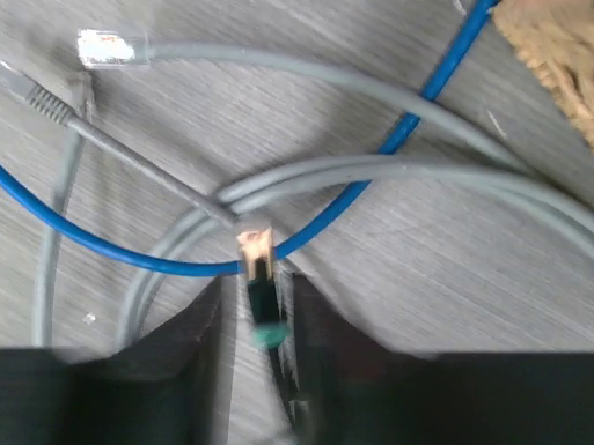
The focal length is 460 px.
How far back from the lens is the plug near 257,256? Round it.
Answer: Maybe 14 cm.
